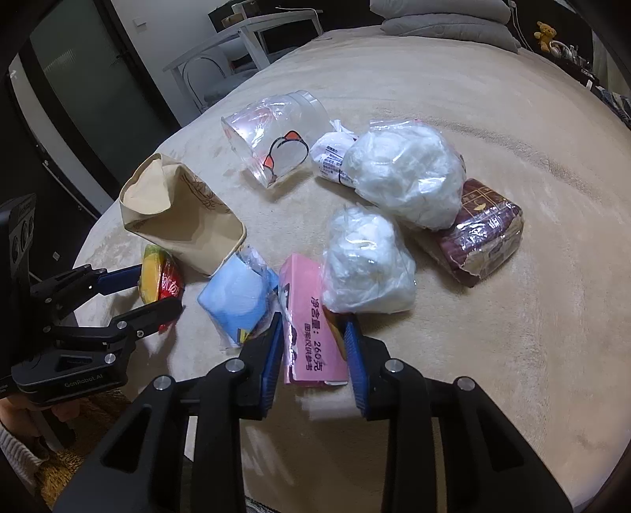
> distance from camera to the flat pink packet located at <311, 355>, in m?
0.100
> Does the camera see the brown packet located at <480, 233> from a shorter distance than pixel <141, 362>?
Yep.
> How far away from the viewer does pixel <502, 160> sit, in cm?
14.5
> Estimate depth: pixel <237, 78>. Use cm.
104.3
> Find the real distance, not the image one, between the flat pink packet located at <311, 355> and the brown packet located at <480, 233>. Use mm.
102
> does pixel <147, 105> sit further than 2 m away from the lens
Nope.
